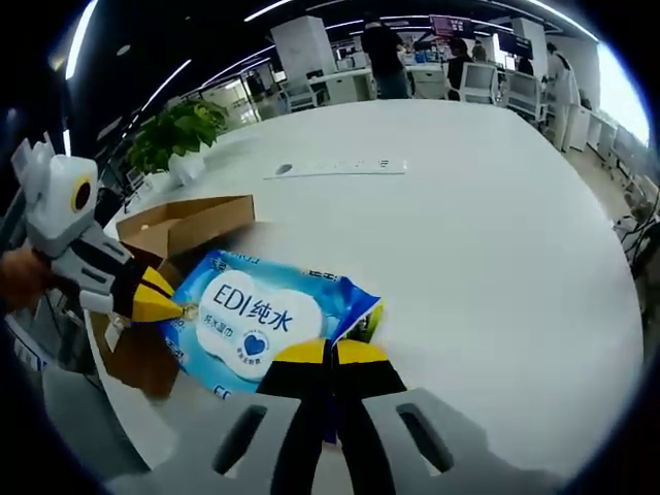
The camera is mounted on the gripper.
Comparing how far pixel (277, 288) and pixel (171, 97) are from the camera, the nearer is pixel (277, 288).
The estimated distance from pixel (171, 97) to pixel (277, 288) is 743.7 centimeters.
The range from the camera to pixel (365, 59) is 364.7 centimeters.
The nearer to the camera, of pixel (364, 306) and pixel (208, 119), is pixel (364, 306).
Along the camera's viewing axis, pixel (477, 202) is 24.5 centimeters out.
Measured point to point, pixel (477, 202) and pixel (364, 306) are 23.8 centimeters apart.
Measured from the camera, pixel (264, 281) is 15.9 centimeters away.
